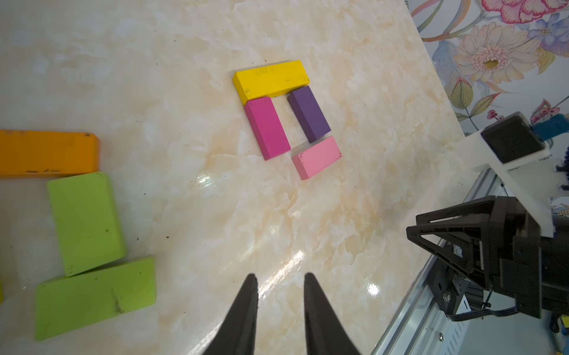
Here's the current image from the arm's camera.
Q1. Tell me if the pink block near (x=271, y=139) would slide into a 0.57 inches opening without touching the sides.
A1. no

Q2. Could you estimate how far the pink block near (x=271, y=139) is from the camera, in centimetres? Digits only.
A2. 20.7

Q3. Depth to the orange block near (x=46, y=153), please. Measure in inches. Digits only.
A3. 5.2

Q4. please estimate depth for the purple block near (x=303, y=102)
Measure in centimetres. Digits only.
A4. 23.7

